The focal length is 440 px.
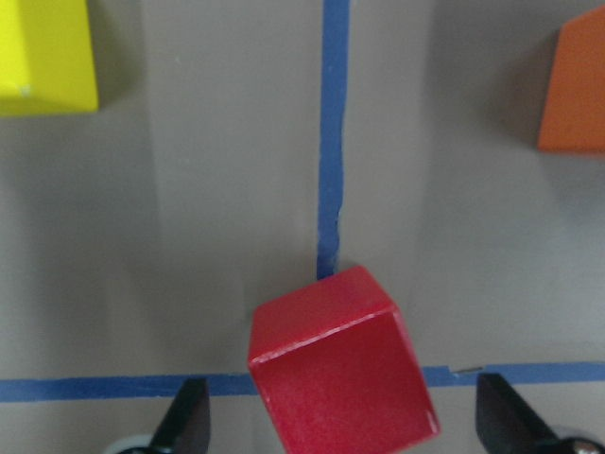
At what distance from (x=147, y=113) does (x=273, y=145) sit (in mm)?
48

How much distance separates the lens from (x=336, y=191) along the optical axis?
17.3 centimetres

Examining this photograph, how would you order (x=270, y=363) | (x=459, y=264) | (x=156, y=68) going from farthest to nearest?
(x=459, y=264), (x=156, y=68), (x=270, y=363)

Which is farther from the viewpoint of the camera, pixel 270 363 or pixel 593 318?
pixel 593 318

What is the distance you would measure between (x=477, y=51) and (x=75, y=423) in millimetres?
221

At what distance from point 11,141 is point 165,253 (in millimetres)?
68

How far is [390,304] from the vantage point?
0.436ft

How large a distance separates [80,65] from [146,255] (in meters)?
0.071

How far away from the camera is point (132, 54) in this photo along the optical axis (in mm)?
157

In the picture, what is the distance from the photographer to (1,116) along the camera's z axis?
153 mm

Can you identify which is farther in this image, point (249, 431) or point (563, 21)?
point (249, 431)

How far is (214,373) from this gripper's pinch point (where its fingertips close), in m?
0.056

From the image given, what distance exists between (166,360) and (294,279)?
63mm

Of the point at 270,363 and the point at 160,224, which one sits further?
the point at 160,224

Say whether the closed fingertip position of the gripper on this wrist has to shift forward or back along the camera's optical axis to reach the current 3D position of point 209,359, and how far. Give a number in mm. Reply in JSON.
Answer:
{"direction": "forward", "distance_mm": 22}

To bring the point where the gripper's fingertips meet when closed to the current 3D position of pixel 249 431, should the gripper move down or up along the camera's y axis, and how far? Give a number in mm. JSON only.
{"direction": "down", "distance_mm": 30}

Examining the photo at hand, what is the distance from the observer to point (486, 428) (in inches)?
5.40

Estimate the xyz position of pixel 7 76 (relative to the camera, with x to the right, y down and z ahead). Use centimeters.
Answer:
(-7.6, -3.9, 11.1)

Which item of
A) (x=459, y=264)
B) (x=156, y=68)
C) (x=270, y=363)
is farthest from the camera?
(x=459, y=264)

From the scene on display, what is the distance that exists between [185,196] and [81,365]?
0.271ft

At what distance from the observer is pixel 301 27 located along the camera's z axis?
0.526 ft

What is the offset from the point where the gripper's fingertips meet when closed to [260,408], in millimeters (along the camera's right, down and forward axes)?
(-32, 19, 28)

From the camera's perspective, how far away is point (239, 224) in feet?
0.566

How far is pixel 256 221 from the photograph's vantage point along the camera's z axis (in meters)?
0.173

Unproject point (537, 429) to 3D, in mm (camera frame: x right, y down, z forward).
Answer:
(59, 51, 110)

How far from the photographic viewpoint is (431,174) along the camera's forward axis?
174 millimetres

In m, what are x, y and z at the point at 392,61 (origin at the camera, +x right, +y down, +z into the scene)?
(0.033, -0.063, 0.165)
